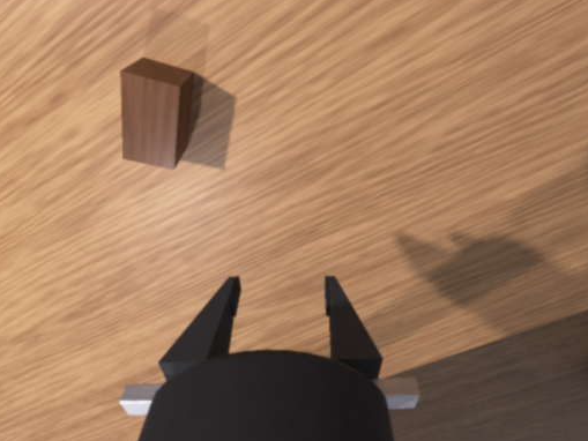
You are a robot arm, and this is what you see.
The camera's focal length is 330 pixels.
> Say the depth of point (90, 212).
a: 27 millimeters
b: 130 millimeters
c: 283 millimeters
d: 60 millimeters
c
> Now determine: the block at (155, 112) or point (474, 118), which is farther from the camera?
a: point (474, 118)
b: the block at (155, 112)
a
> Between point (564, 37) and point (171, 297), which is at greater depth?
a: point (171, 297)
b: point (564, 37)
a
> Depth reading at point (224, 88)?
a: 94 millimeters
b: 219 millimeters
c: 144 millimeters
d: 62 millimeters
b
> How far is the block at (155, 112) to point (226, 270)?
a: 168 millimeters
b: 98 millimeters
a
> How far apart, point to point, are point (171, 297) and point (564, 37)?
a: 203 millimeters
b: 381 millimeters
b
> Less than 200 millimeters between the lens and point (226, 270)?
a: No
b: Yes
a
